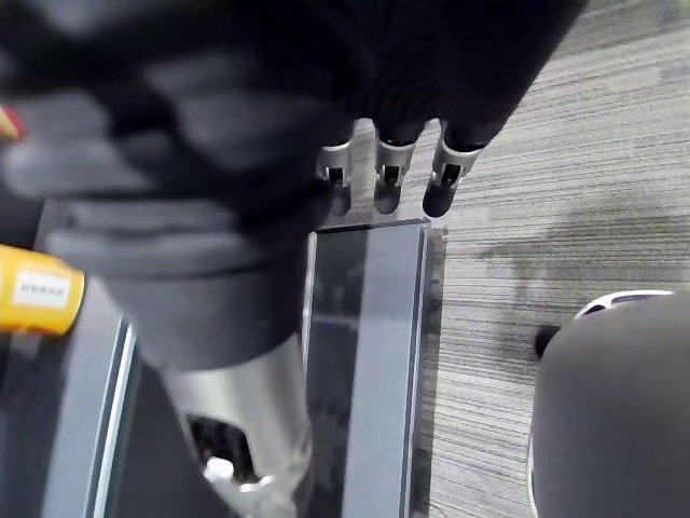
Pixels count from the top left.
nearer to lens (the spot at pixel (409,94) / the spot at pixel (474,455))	the spot at pixel (409,94)
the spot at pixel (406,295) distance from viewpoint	530mm
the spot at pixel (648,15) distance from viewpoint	539mm
